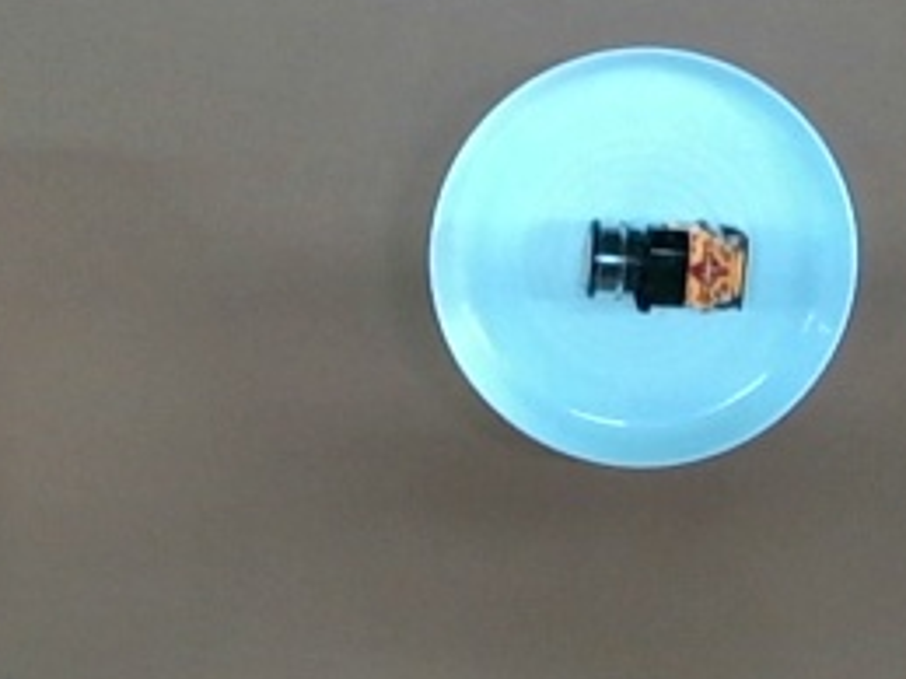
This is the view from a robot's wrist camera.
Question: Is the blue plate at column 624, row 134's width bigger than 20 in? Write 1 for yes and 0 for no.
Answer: 0

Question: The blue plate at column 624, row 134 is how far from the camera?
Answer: 59.0 cm

